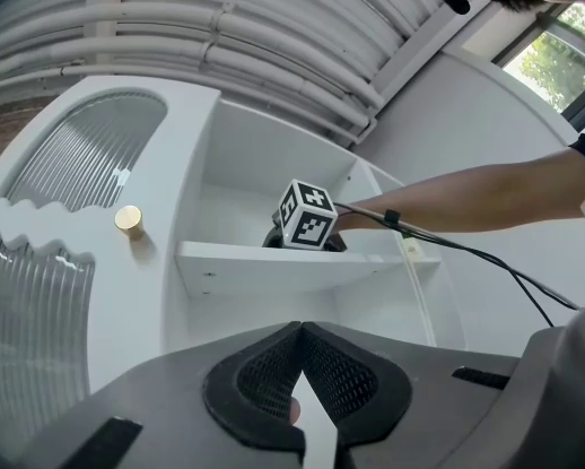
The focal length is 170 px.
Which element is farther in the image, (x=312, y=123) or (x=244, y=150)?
(x=312, y=123)

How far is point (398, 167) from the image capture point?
3.148ft

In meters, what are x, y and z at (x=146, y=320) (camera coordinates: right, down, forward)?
(-0.099, 0.057, 0.087)

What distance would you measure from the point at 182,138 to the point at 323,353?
25.2 centimetres

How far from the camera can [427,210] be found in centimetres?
19.9

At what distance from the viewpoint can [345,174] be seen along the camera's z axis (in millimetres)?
501

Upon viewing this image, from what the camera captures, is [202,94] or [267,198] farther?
[267,198]

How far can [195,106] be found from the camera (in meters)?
0.211

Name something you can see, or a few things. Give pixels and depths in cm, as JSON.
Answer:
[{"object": "cube", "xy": [306, 216], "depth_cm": 22.8}]

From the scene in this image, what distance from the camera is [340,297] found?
461mm

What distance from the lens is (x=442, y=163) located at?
713mm

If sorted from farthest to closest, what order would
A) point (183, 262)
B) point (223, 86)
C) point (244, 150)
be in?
point (223, 86) → point (244, 150) → point (183, 262)

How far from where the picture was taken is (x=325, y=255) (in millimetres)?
218

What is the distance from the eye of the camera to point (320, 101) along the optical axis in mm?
797

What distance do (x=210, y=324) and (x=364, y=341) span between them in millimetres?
335

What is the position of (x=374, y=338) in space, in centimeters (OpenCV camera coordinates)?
(4.3, 5.5, 7.7)

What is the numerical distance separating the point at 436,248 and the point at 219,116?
722 mm

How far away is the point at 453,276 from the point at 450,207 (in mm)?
779
